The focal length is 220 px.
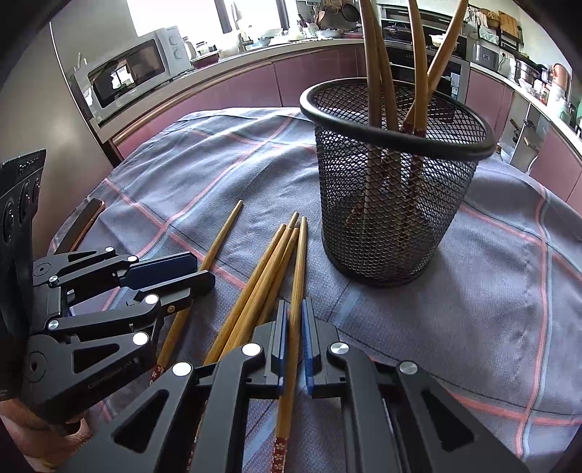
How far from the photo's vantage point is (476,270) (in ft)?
0.394

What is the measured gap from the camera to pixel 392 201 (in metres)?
0.078

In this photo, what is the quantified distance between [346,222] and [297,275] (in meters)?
0.049

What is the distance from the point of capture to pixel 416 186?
0.068 m

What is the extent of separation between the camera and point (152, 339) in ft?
0.282

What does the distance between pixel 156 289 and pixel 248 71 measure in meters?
0.901

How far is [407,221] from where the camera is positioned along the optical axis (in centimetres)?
8.4

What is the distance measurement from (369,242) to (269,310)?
0.070 m

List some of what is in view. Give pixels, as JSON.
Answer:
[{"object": "microwave", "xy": [135, 69]}, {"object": "mesh cup", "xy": [393, 204]}]

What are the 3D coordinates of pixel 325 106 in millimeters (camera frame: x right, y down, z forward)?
(17, -75, 97)

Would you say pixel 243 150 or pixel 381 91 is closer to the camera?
pixel 381 91

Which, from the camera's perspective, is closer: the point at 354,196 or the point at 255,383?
the point at 255,383

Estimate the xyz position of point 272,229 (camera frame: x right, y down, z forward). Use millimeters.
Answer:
(-15, -17, 168)

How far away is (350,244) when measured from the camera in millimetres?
117

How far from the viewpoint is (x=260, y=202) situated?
0.613ft

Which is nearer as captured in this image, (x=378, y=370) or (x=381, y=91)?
(x=378, y=370)

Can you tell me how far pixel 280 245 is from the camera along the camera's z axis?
152 millimetres
